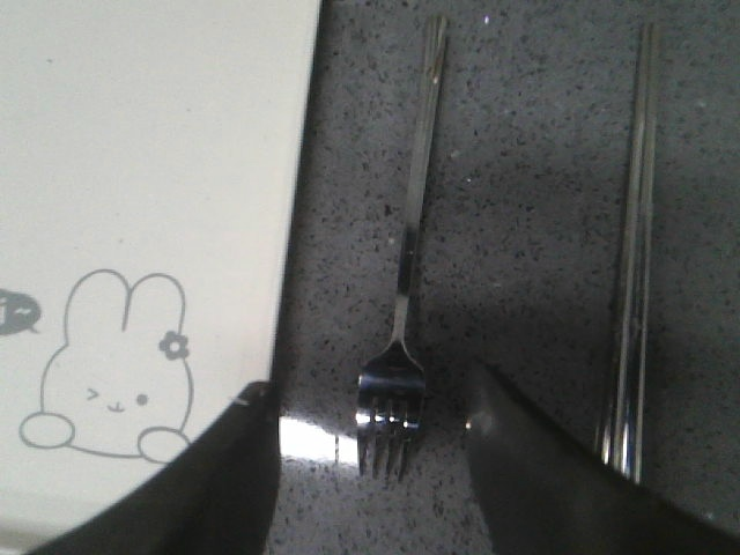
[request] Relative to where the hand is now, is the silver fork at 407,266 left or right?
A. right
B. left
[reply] A.
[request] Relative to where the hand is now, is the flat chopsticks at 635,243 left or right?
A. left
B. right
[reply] B.
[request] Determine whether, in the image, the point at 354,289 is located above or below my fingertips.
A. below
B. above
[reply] B.
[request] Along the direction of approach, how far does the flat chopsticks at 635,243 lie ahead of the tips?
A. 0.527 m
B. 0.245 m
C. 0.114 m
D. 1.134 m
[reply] C.
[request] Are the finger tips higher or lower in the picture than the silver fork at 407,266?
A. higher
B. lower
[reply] B.
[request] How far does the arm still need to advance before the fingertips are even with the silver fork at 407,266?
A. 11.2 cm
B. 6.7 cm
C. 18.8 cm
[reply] A.
